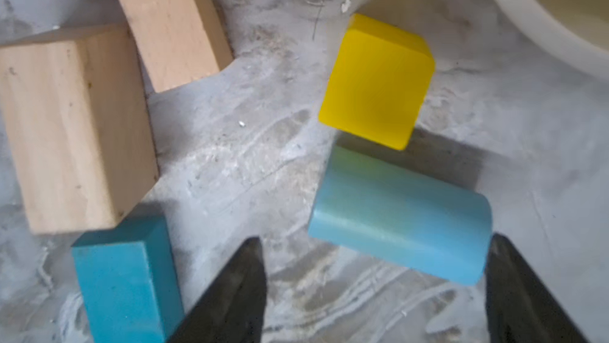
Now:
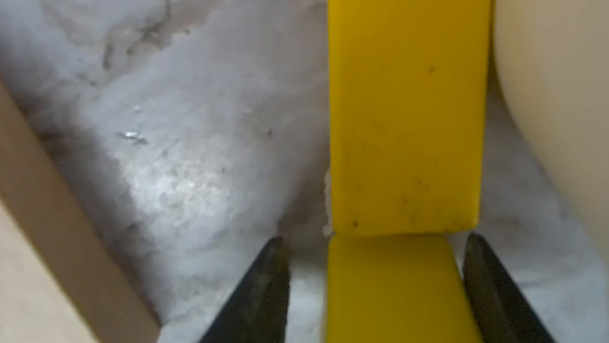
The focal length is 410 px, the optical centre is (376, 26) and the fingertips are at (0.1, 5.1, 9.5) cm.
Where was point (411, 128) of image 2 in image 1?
out of view
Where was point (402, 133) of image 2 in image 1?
out of view
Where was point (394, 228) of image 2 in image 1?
out of view
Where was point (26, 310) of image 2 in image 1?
[171, 6]
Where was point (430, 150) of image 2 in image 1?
out of view
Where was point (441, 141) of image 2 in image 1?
out of view
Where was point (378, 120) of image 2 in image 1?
out of view
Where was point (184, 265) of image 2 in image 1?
[254, 17]
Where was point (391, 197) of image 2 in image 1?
out of view
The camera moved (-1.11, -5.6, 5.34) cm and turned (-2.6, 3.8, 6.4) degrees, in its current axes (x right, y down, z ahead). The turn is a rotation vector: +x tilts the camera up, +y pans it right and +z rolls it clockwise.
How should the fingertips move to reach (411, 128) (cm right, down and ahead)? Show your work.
Same point in image 1: out of view, so can't triangulate
Depth ≈ 7.6 cm
Right of the camera = (x - centre x) · depth / focal length = (411 - 376) · 7.6 / 410 = 0.6 cm
Down from the camera = (y - centre y) · depth / focal length = (128 - 26) · 7.6 / 410 = 1.9 cm
From the fingertips = (right, down, depth) - fingertips = (0.6, 1.9, 7.6) - (0.1, 5.1, 9.5) = (0.5, -3.2, -1.9) cm
Would closing now pinch that exact spot? no
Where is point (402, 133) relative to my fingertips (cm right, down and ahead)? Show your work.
Same point in image 1: out of view, so can't triangulate
Depth ≈ 7.7 cm
Right of the camera = (x - centre x) · depth / focal length = (402 - 376) · 7.7 / 410 = 0.5 cm
Down from the camera = (y - centre y) · depth / focal length = (133 - 26) · 7.7 / 410 = 2.0 cm
From the fingertips = (right, down, depth) - fingertips = (0.5, 2.0, 7.7) - (0.1, 5.1, 9.5) = (0.4, -3.1, -1.8) cm
Would closing now pinch that exact spot? no
